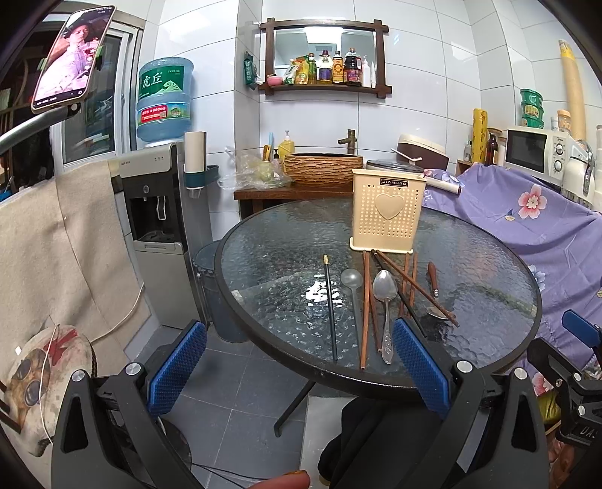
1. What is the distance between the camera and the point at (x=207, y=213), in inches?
I'd say 42.6 inches.
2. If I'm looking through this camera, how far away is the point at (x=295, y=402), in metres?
Maybe 0.640 metres.
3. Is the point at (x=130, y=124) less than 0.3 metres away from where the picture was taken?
no
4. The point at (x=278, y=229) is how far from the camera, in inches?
It's 22.2 inches away.
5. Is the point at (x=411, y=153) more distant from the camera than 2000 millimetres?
no
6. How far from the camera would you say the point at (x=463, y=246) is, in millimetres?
472 millimetres.
